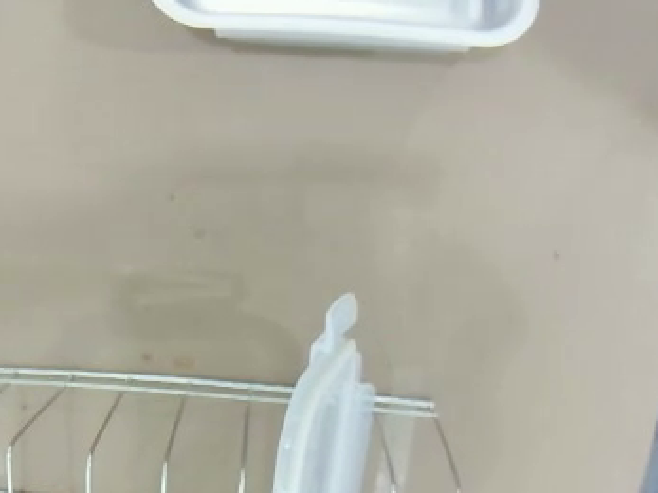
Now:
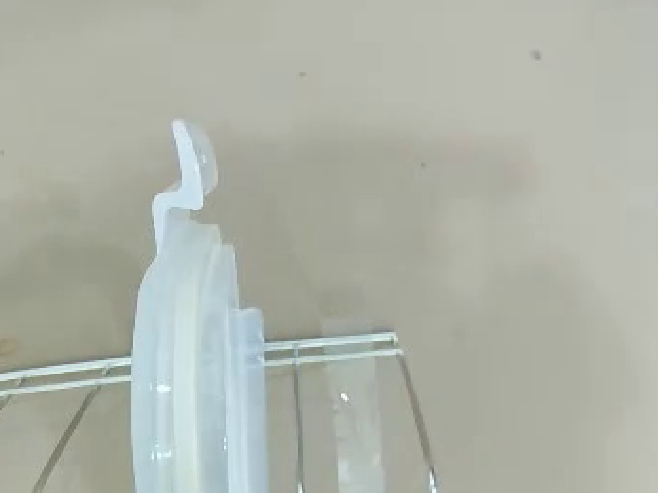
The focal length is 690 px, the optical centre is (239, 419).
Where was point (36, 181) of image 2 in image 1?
[234, 263]
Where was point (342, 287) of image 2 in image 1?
[407, 372]
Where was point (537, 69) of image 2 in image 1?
[549, 269]
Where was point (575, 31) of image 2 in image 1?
[577, 249]
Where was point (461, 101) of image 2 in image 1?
[501, 280]
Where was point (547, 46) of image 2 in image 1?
[558, 256]
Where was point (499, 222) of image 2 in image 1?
[505, 353]
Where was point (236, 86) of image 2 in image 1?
[375, 240]
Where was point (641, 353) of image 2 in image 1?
[570, 442]
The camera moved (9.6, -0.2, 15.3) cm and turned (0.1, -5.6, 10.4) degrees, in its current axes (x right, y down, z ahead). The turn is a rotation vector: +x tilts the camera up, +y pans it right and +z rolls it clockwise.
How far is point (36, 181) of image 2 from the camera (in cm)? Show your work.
Same point in image 1: (234, 263)
Lens distortion: too large to triangulate
Estimated depth ≈ 24.4 cm
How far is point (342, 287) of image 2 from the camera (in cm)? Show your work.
Same point in image 1: (407, 372)
Lens distortion: small
Corrected for the turn = (407, 372) rotated by (-0.1, 5.6, -10.4) degrees = (468, 335)
Disparity in x = 468 - 342 = 126 px
Pixels from centre = 468 - 239 = 229 px
Depth = (focal length · move right - pixels from centre · move ahead) / disparity = (690 · 9.6 - 229 · 15.3) / 126 = (6624 - 3503.7) / 126 = 3120.3 / 126 = 24.8 cm
